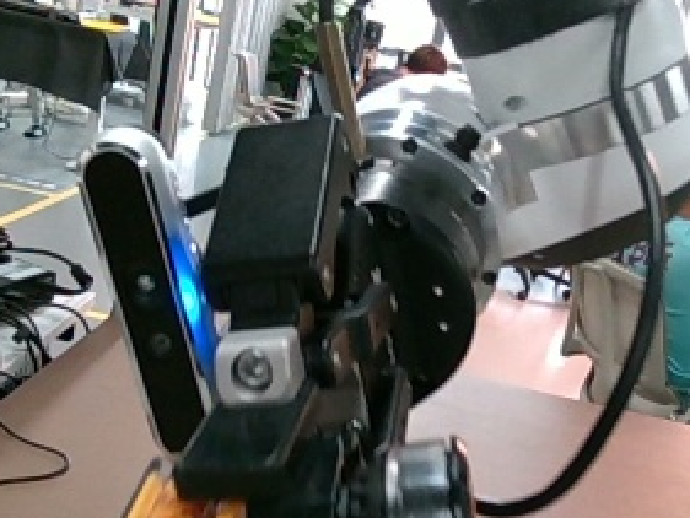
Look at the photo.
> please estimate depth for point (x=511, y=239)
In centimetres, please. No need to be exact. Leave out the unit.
41
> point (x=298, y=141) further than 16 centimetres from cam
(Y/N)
Y
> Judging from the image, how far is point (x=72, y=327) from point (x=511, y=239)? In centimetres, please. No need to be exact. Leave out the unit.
108
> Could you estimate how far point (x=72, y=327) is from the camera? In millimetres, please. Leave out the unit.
1387
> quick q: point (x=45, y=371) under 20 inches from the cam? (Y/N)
N
